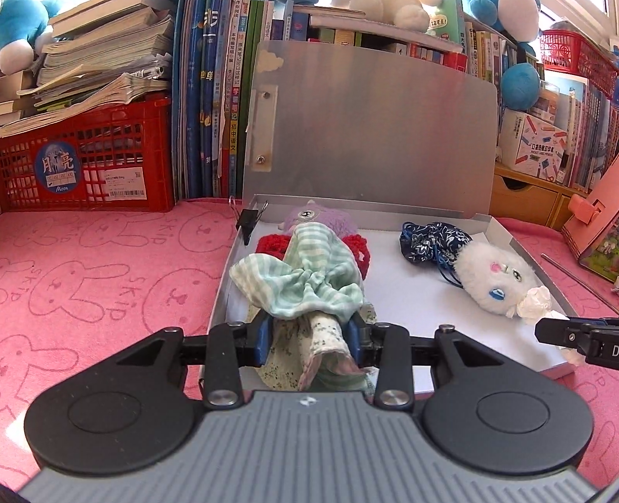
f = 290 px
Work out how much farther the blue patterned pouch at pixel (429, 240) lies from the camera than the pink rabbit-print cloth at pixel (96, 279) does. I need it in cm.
5.9 cm

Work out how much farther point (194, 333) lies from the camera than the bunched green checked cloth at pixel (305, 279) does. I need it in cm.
4.3 cm

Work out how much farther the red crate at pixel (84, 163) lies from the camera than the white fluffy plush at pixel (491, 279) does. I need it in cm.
7.6 cm

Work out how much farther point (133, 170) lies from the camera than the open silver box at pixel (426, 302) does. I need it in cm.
6.6 cm

